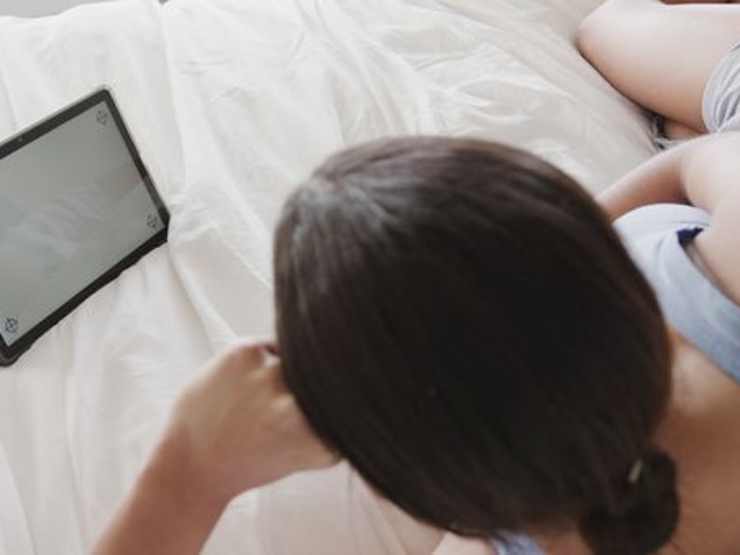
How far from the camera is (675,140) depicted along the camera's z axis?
1.14 m

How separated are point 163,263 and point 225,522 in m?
0.33

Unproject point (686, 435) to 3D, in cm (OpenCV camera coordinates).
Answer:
(23, 12, 60)

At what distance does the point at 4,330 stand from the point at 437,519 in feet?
1.71

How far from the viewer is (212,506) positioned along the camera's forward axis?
1.93 feet

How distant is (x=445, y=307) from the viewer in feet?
1.26

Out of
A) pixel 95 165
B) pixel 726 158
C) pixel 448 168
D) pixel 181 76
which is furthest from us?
pixel 181 76

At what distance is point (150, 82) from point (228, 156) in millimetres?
175

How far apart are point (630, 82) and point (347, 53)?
41 cm

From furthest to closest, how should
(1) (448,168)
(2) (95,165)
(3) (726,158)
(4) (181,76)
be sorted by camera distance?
(4) (181,76)
(2) (95,165)
(3) (726,158)
(1) (448,168)

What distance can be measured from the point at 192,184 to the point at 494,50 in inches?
20.3

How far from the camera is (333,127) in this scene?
1022 millimetres

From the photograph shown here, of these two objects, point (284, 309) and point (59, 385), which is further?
point (59, 385)

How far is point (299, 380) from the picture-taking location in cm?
43

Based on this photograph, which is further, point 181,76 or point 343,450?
point 181,76

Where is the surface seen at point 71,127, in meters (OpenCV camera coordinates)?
(-0.34, -0.17, 0.88)

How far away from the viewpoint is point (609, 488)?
17.8 inches

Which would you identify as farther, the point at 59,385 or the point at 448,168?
the point at 59,385

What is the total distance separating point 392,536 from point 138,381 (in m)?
0.28

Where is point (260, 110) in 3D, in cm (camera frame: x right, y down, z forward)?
(-14, -22, 104)

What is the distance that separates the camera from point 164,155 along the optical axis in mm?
981

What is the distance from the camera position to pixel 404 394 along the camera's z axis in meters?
0.39

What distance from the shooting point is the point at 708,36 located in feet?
3.57
